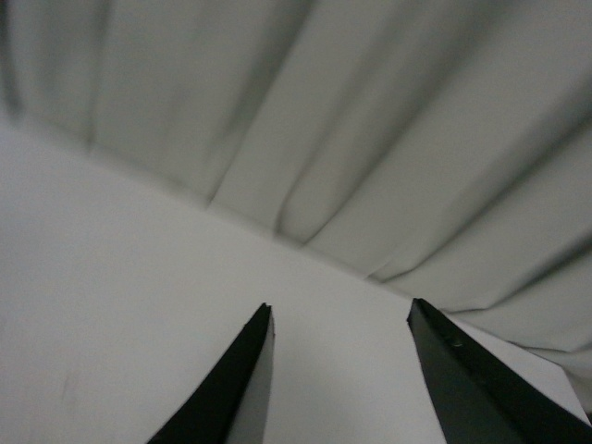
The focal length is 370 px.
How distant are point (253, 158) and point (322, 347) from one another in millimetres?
208

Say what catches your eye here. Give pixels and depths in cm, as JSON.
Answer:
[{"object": "curtain", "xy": [370, 140], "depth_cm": 32.1}]

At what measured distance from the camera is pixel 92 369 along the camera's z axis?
0.850ft

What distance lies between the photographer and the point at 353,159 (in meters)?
0.337

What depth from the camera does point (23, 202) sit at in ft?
1.035

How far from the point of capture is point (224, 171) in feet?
1.331

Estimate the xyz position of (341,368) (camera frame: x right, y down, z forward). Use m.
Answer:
(0.047, 0.146, 0.378)

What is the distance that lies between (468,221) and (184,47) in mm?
302

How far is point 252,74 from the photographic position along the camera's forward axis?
12.61 inches

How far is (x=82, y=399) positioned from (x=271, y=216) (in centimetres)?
24.9

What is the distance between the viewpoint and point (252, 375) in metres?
0.075

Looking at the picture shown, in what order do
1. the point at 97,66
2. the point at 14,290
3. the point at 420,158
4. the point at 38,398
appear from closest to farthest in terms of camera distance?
the point at 38,398, the point at 14,290, the point at 420,158, the point at 97,66

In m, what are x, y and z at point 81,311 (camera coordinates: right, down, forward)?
(-0.165, 0.065, 0.281)

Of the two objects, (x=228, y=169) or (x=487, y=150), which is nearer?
(x=487, y=150)

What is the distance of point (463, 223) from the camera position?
1.121 ft

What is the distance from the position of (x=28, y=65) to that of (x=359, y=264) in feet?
1.399

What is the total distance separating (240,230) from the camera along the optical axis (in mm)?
426

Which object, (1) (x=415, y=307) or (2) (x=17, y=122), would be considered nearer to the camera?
(1) (x=415, y=307)
